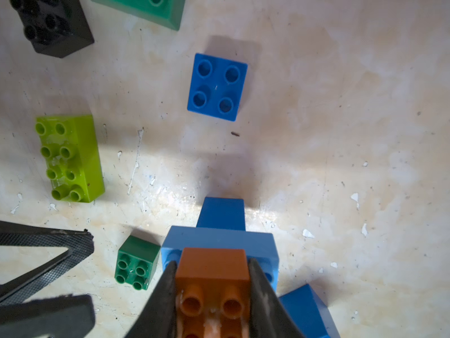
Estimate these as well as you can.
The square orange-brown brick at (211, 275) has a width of 3 cm.
